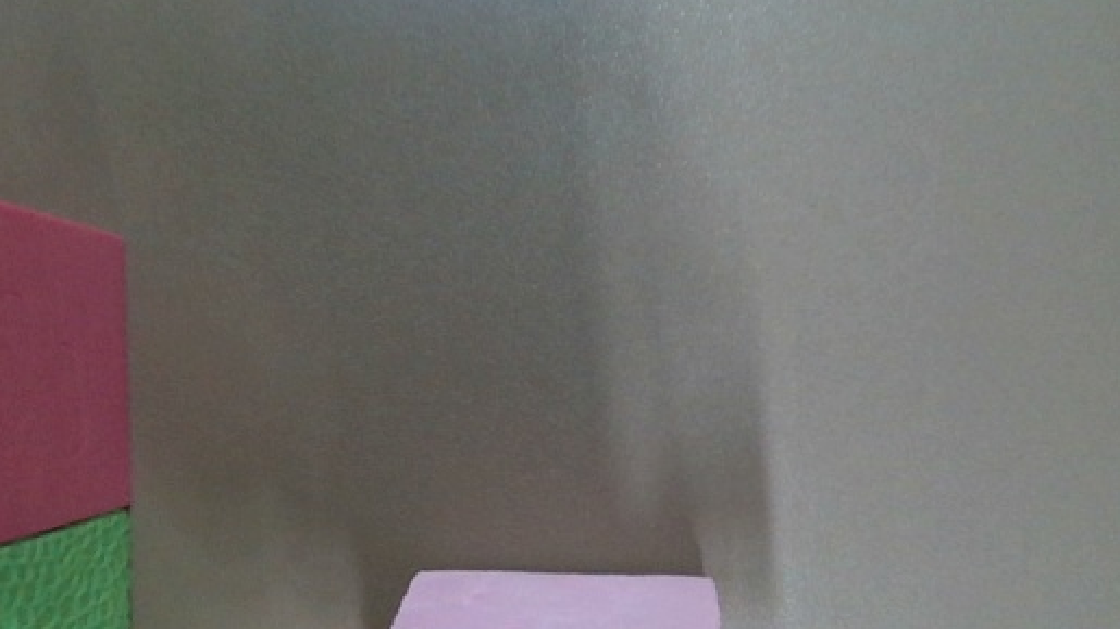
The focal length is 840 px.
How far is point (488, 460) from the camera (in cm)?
18.5
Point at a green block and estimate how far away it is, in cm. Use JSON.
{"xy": [22, 625], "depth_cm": 14.9}
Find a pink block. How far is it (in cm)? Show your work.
Location: (22, 418)
Opposite edges: (21, 210), (21, 536)
Size in the image = 536 - 210 = 326 px
Actual size ≈ 5.8 cm
Distance from the camera = focal length × actual size / size in the image = 840 × 5.8 / 326 = 14.9 cm
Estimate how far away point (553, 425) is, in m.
0.18
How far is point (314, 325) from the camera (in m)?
0.18
